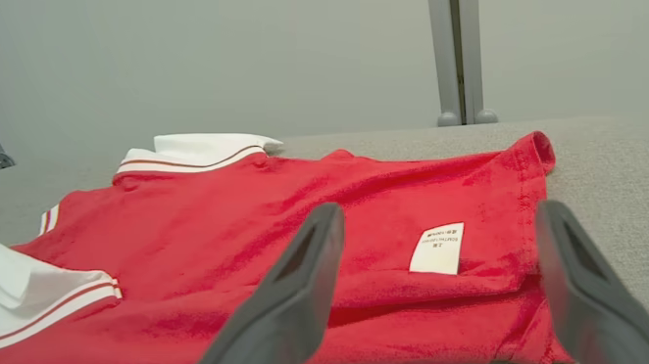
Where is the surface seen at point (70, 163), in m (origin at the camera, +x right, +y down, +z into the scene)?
(-0.295, -0.021, 0.637)

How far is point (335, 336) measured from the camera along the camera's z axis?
25.9cm

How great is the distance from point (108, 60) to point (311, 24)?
0.414m

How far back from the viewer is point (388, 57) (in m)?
0.859

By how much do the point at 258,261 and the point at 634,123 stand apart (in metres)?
0.363

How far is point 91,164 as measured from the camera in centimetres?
61.1

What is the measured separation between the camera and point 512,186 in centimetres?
33.0

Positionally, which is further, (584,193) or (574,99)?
(574,99)

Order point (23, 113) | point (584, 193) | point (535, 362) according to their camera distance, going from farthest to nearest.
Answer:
point (23, 113), point (584, 193), point (535, 362)

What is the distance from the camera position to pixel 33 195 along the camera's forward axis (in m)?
0.558

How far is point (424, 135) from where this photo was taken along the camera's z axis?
1.606ft

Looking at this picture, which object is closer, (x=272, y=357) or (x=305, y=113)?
(x=272, y=357)

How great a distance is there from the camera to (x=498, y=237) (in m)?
0.300

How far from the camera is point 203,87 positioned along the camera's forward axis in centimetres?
99.0

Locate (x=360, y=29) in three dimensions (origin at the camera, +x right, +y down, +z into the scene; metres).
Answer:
(0.064, -0.266, 0.849)

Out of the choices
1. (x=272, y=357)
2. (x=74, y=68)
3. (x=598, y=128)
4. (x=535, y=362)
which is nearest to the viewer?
(x=272, y=357)

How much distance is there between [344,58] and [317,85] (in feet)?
0.255

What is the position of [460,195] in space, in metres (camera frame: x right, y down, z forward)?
(0.102, 0.010, 0.353)

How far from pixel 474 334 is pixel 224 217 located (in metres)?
0.232

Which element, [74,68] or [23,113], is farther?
[23,113]

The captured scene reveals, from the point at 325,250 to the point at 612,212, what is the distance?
28.6 cm

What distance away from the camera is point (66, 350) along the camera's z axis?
12.15 inches

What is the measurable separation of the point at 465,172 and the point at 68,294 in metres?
0.287
